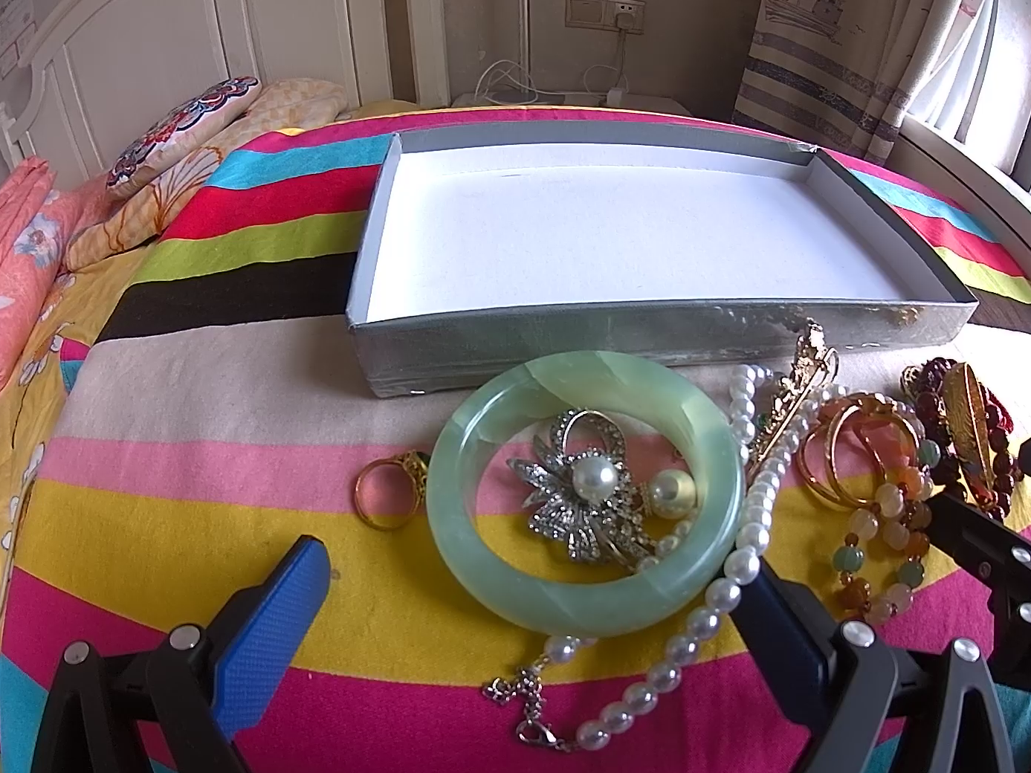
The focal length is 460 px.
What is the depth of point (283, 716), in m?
0.086
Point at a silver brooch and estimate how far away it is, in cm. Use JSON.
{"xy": [586, 494], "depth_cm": 11.7}
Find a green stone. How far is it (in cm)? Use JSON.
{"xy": [847, 558], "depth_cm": 10.1}
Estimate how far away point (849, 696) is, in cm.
4.7
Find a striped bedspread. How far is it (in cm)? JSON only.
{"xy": [218, 427], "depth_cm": 13.9}
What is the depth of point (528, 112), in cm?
32.2
